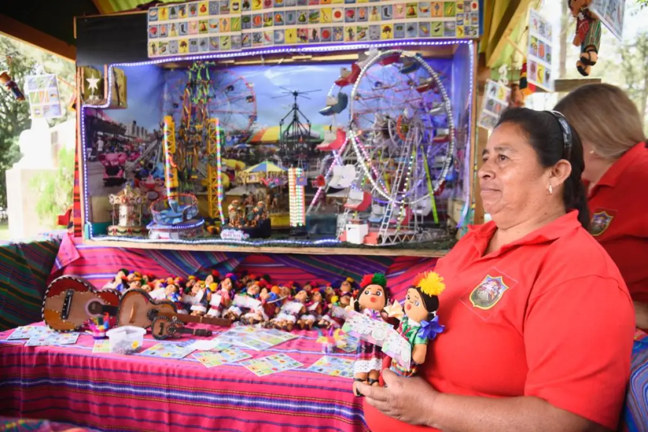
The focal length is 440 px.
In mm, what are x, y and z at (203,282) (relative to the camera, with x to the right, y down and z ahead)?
(-896, 491, 3277)

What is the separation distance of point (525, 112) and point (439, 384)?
0.83 meters

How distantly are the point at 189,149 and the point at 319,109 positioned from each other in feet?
3.97

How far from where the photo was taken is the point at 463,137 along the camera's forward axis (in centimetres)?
315

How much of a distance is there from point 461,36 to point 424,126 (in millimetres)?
792

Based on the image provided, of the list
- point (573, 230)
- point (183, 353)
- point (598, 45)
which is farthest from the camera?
point (183, 353)

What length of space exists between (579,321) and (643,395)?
260 mm

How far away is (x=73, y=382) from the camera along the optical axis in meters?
2.62

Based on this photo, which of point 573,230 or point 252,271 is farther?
point 252,271

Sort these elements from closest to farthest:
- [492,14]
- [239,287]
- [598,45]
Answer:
1. [598,45]
2. [239,287]
3. [492,14]

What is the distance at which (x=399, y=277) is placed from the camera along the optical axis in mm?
3023

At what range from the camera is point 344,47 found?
2879mm

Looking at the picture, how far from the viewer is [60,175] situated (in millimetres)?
4621

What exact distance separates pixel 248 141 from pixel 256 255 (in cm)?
121

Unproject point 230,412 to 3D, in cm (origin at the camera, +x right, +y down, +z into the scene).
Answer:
(-49, 103, 230)

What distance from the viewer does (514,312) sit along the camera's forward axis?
112 centimetres

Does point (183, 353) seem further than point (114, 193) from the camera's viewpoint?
No

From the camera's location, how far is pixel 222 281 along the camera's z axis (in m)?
3.31

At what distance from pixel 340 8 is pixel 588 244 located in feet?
7.50

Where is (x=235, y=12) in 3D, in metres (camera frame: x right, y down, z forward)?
(-0.61, -1.39, 3.01)

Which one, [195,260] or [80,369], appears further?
[195,260]

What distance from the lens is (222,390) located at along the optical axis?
232cm

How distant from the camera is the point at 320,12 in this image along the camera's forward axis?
286cm
